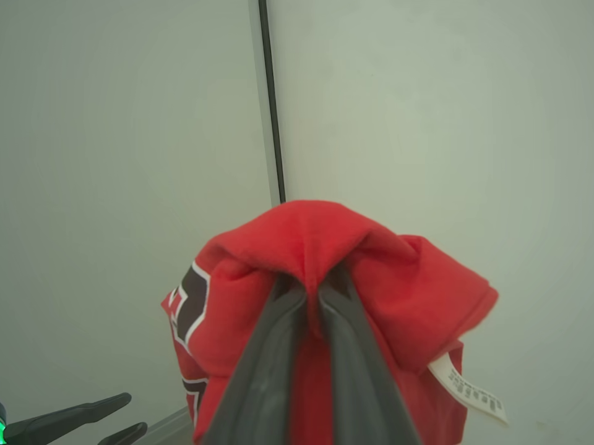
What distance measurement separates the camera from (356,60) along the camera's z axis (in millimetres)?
600

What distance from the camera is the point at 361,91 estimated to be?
1.994ft

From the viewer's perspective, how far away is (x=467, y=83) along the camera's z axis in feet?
1.432

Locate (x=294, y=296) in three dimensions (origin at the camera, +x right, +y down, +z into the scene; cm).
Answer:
(0.0, 2.1, 8.4)

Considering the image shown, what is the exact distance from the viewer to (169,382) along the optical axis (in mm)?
667

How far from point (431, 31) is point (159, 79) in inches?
19.17

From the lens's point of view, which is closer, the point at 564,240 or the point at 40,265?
the point at 564,240

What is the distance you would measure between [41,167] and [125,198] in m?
0.125

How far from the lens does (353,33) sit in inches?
23.18

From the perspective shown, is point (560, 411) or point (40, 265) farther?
point (40, 265)

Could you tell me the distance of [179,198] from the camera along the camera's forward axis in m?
0.649

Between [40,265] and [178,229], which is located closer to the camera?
[40,265]

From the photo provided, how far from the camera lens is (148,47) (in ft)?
1.952

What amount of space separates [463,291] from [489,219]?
42.8cm

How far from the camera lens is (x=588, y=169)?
332 millimetres

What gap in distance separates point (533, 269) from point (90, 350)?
0.760 m

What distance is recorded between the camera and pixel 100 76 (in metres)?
0.554

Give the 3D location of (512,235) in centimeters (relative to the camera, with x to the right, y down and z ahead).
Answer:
(32.0, 1.8, 41.7)

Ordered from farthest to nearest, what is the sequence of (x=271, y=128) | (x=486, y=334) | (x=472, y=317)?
(x=271, y=128)
(x=486, y=334)
(x=472, y=317)

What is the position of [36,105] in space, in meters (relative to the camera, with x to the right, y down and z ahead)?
(-0.402, -0.181, 0.507)

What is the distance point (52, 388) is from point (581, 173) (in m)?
0.891

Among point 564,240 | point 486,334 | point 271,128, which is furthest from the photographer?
point 271,128

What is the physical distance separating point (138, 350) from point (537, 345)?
28.20 inches
